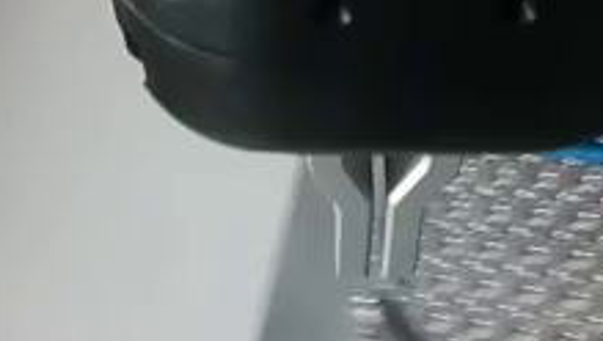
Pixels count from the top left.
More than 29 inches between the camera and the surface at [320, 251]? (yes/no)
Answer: no
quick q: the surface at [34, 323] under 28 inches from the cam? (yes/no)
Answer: yes
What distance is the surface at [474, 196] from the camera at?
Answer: 16.4 inches or so.
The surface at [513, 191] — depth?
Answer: It's 16.2 inches away.
